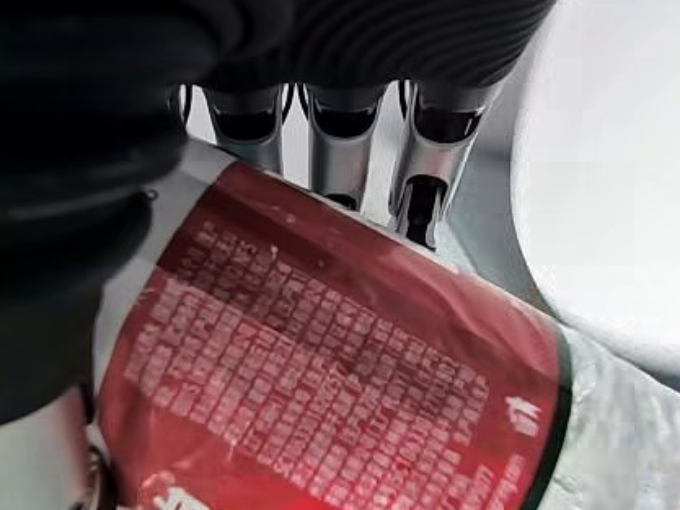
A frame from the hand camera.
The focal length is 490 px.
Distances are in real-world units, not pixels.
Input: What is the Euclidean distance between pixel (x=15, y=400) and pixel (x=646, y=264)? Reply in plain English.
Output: The 3D distance between pixel (x=15, y=400) and pixel (x=646, y=264) comes to 34.0 cm.
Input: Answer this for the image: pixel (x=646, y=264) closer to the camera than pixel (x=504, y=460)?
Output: no
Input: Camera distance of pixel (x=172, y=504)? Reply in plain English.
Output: Pixel (x=172, y=504) has a depth from the camera of 8.2 cm.
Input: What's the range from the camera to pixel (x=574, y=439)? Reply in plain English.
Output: Looking through the camera, pixel (x=574, y=439) is about 8.8 cm away.
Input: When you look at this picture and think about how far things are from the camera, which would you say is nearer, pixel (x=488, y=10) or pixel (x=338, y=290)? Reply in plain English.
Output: Between pixel (x=488, y=10) and pixel (x=338, y=290), the one more in the foreground is pixel (x=488, y=10).
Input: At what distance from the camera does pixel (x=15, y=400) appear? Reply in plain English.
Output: Relative to the camera, pixel (x=15, y=400) sits at a depth of 5.9 cm.
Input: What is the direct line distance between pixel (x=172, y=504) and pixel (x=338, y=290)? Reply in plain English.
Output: The distance separating pixel (x=172, y=504) and pixel (x=338, y=290) is roughly 4.6 cm.
